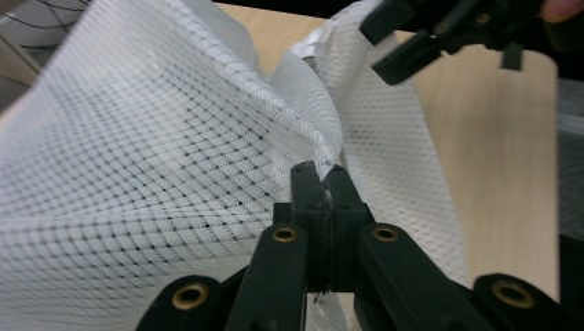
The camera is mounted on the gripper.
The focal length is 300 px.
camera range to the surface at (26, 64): 1.307 metres
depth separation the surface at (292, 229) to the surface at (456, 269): 0.135 metres
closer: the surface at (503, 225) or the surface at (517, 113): The surface at (503, 225)
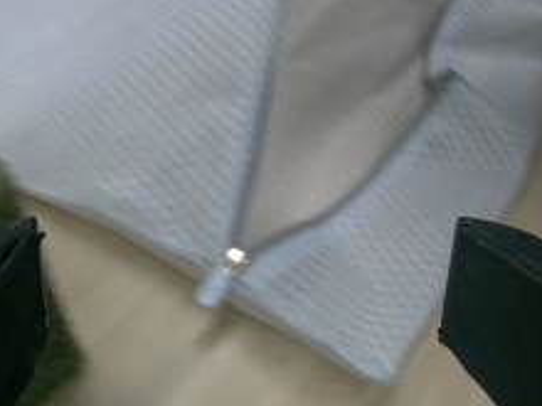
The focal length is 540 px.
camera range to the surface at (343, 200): 0.305 metres
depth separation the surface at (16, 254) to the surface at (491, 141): 0.274 metres
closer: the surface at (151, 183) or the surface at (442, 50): The surface at (151, 183)
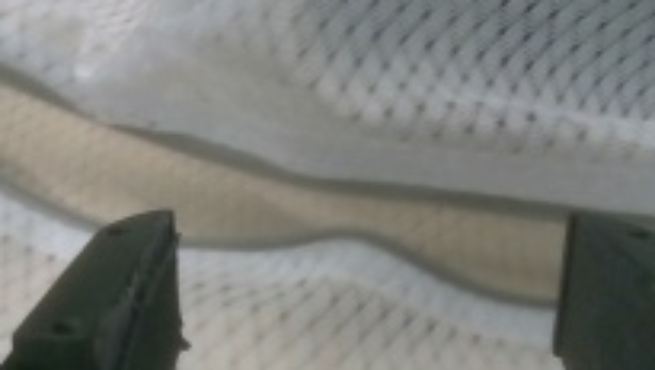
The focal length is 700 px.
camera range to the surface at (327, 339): 0.179 metres
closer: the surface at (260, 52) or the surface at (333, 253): The surface at (260, 52)
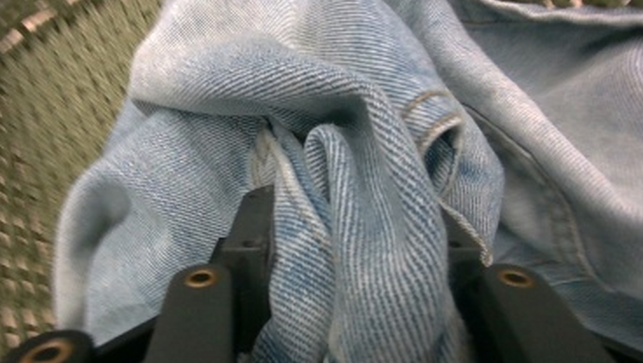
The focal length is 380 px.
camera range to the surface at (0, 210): 0.192 metres
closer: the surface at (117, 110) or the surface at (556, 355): The surface at (556, 355)
